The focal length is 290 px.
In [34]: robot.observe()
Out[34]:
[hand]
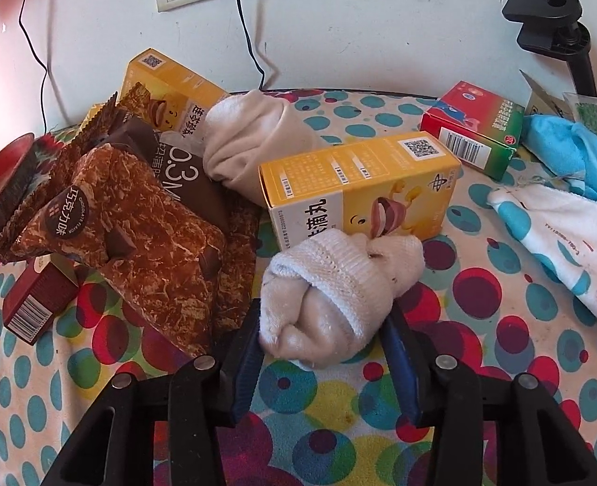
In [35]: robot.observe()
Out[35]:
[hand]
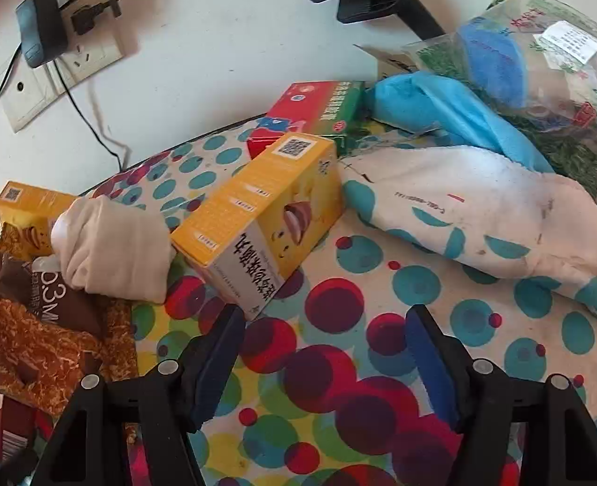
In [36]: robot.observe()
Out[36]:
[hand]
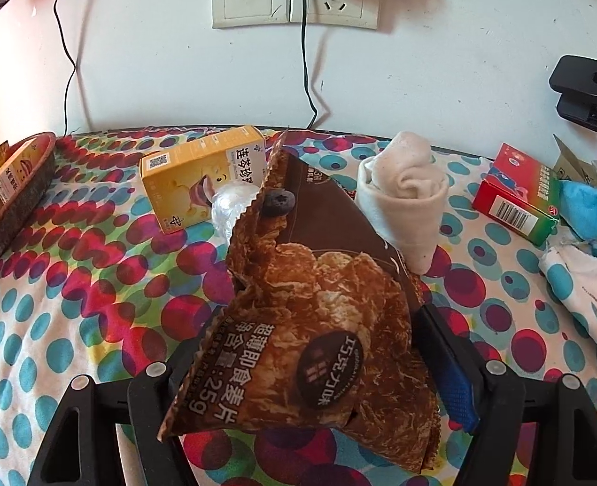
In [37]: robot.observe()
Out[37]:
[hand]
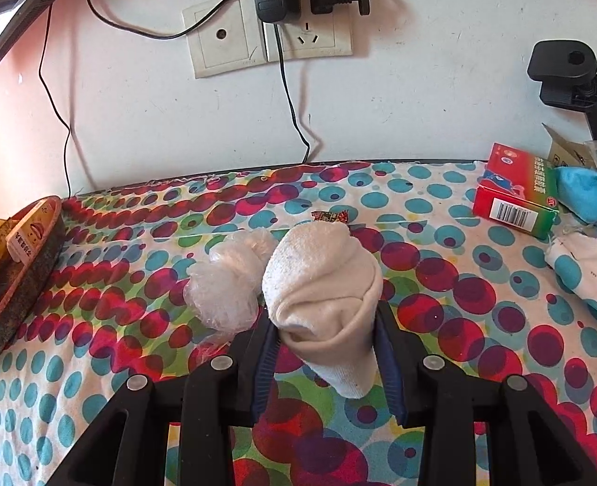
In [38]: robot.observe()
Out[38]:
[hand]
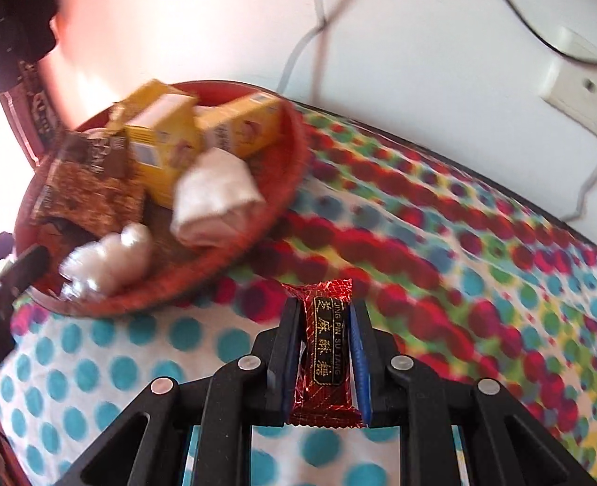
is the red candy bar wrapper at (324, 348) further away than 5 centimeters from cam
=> Yes.
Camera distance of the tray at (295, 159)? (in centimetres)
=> 21.9
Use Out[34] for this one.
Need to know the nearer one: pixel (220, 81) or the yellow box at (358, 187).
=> yellow box at (358, 187)
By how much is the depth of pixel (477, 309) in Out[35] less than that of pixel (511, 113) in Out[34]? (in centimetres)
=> 6.1
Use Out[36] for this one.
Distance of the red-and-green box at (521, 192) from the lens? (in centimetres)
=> 17.0
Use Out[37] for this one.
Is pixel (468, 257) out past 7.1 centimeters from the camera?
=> Yes.
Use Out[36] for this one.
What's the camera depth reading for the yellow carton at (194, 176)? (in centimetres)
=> 17.3
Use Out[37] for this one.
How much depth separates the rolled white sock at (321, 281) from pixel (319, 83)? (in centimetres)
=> 16.0
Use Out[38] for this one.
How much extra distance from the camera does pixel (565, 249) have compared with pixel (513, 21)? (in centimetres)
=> 6.3
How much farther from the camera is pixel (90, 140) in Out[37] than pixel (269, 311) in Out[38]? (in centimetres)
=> 14.7
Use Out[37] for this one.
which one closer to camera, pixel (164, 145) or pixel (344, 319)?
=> pixel (344, 319)
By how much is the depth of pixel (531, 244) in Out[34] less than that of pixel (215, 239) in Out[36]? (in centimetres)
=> 7.4
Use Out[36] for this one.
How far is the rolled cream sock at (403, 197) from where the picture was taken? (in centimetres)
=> 12.9
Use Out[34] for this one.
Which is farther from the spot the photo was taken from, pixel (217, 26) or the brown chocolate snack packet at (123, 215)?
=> pixel (217, 26)
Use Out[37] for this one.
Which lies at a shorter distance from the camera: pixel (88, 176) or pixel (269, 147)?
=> pixel (269, 147)
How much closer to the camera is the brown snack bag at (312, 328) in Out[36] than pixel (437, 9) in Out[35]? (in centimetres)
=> 15.4
